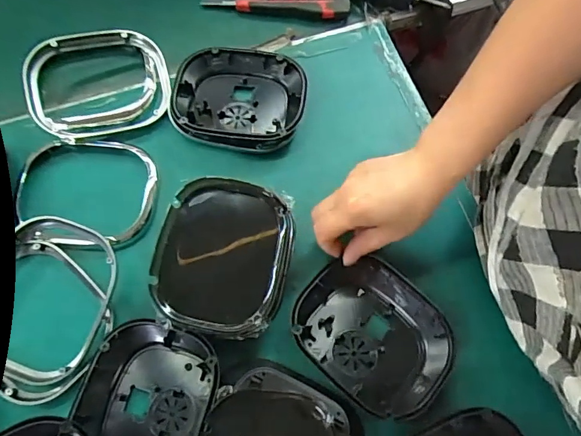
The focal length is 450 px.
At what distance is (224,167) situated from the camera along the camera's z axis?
49.4cm

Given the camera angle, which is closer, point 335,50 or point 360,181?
point 360,181

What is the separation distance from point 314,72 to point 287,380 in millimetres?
344

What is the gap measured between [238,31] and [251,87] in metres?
0.112

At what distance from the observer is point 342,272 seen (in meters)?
0.445

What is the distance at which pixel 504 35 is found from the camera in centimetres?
33.6

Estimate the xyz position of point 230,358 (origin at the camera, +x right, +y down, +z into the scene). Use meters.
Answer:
(-0.055, 0.128, 0.415)

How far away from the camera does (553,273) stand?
30.2 cm

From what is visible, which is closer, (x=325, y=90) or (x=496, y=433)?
(x=496, y=433)

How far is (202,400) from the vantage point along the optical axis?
39.8cm

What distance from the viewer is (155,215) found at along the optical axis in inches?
18.98

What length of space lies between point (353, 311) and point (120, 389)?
0.224 meters

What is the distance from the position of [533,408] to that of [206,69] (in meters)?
0.484

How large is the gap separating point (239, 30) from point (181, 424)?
458mm

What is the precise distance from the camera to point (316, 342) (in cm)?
41.6

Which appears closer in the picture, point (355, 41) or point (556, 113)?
point (556, 113)

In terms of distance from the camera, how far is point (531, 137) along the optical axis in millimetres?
375

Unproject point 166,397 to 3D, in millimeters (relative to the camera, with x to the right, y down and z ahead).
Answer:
(-110, 159, 403)

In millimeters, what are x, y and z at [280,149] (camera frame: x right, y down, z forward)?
(-11, -74, 493)

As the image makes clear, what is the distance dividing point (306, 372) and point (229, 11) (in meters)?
0.435

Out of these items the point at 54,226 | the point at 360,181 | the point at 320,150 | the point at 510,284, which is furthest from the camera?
the point at 320,150

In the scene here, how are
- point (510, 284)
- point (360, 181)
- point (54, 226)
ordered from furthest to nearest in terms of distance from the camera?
point (54, 226), point (360, 181), point (510, 284)

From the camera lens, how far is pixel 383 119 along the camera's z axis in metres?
0.518
